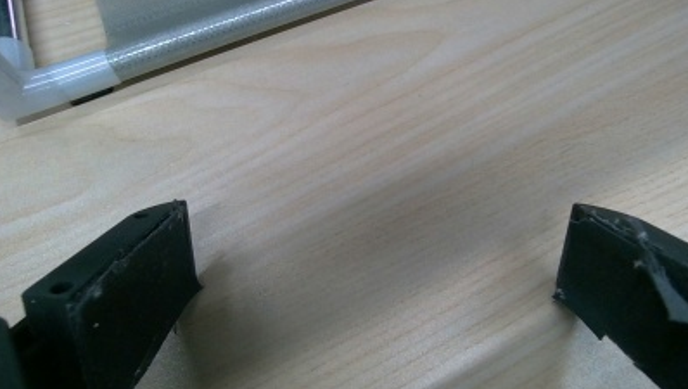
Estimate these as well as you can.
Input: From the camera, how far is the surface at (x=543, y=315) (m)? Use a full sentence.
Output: The distance from the camera to the surface at (x=543, y=315) is 0.098 m.
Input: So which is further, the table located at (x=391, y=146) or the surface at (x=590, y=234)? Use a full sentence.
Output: Between the table located at (x=391, y=146) and the surface at (x=590, y=234), the more distant from the lens is the table located at (x=391, y=146).
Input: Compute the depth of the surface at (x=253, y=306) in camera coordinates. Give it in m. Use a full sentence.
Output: The surface at (x=253, y=306) appears at a camera distance of 0.099 m.
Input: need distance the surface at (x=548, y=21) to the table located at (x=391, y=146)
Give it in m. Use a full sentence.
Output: Between the surface at (x=548, y=21) and the table located at (x=391, y=146), the distance is 0.086 m.
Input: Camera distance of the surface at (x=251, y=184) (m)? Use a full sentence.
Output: The z-distance from the camera to the surface at (x=251, y=184) is 0.114 m.
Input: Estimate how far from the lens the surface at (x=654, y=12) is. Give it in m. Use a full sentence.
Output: As far as I can tell, the surface at (x=654, y=12) is 0.148 m from the camera.
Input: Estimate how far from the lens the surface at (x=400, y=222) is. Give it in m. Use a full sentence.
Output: The surface at (x=400, y=222) is at a depth of 0.109 m.
